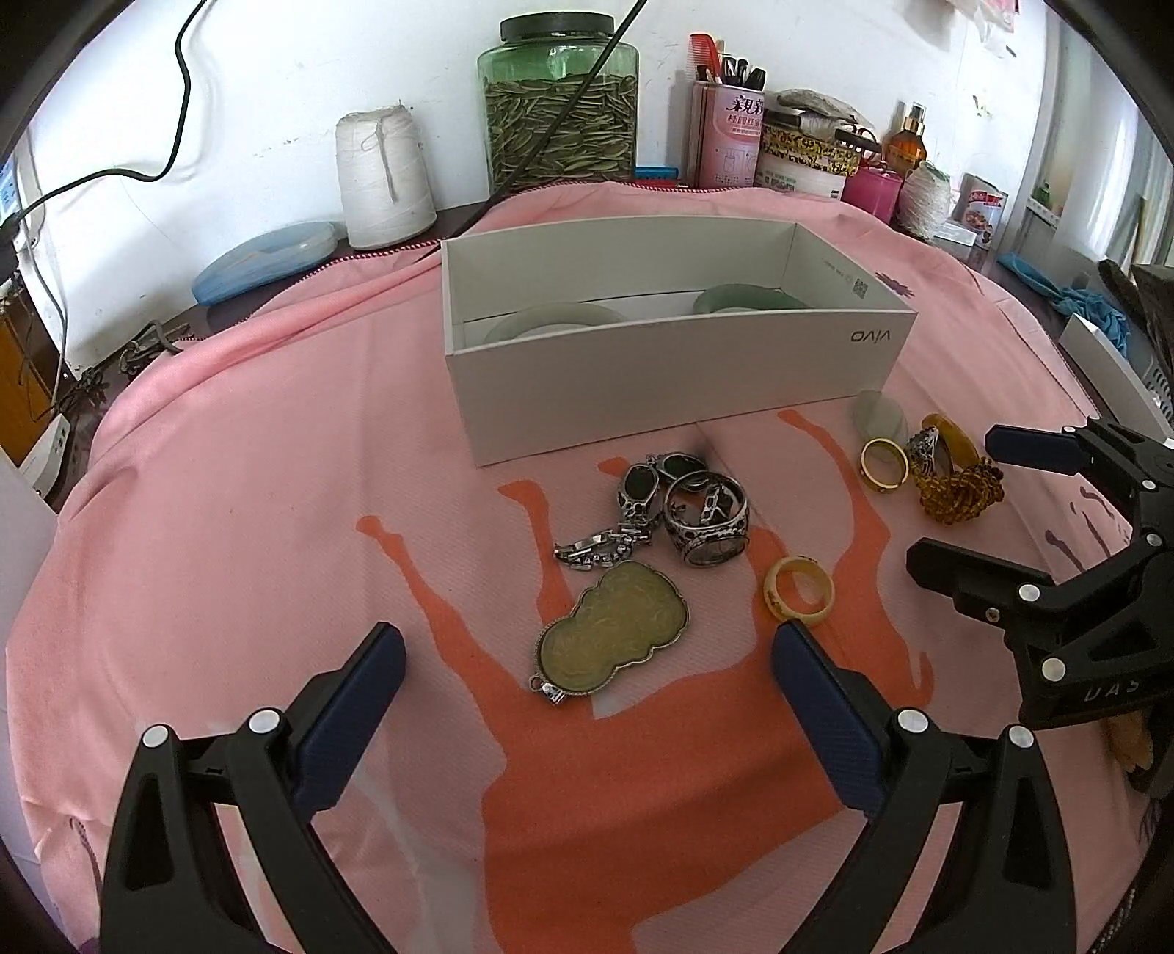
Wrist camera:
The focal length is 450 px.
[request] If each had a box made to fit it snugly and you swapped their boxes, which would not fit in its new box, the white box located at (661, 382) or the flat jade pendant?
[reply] the white box
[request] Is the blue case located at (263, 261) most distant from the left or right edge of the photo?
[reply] right
